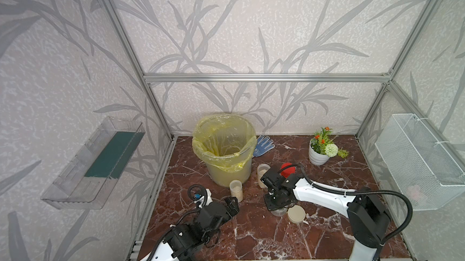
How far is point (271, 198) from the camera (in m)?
0.79
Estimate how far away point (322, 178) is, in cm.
103.9
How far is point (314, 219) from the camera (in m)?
0.90
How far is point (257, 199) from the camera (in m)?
0.96
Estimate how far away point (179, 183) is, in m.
1.02
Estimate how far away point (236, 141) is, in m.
1.03
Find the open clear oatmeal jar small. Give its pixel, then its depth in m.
(236, 185), 0.883 m
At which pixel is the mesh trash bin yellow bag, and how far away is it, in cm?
(226, 144), 103.5 cm
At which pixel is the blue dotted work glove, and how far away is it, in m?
(264, 144), 1.185 m
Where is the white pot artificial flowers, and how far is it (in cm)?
(321, 147), 98.3 cm
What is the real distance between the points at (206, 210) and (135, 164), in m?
0.59
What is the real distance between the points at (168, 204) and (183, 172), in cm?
18.9
